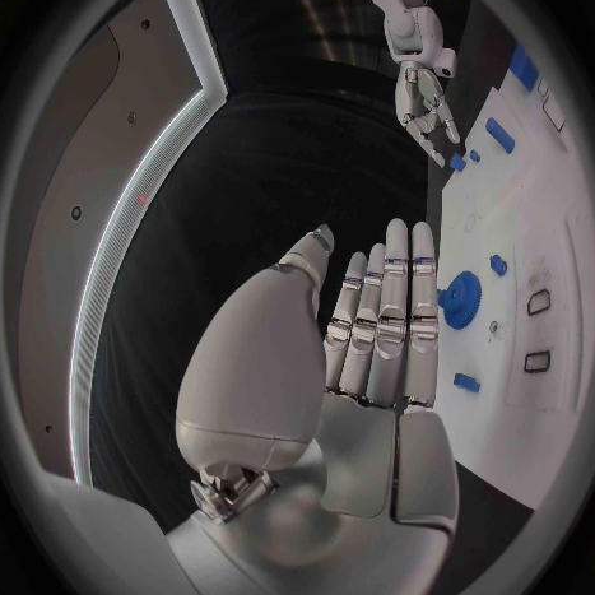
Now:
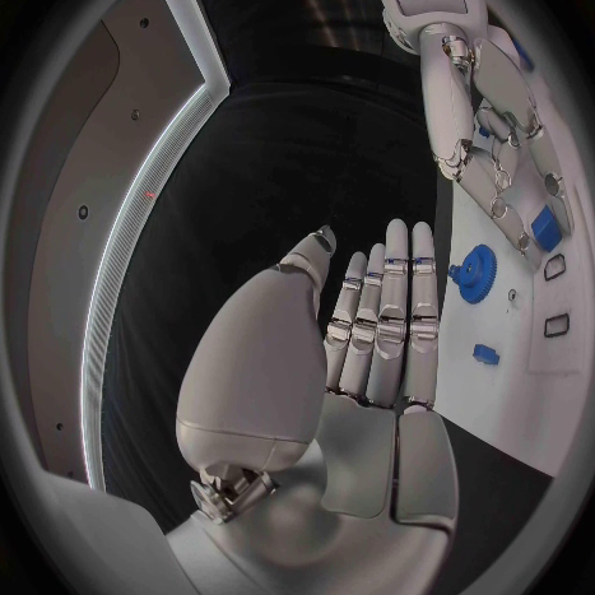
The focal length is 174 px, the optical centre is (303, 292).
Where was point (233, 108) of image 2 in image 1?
[230, 117]
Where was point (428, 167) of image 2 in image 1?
[419, 186]
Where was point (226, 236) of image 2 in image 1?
[217, 247]
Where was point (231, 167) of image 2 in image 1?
[225, 177]
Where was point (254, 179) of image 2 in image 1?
[247, 190]
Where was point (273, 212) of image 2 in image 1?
[265, 225]
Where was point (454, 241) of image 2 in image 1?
[440, 265]
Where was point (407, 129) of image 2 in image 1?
[400, 146]
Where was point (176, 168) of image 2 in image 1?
[171, 174]
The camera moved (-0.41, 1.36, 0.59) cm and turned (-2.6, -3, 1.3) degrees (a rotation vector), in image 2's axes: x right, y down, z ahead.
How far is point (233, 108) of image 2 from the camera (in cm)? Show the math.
Same point in image 1: (230, 117)
Lens distortion: too large to triangulate
Depth by eye ≈ 89.3 cm
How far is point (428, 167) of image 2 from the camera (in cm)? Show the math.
Same point in image 1: (419, 186)
Lens distortion: too large to triangulate
Depth by eye ≈ 55.6 cm
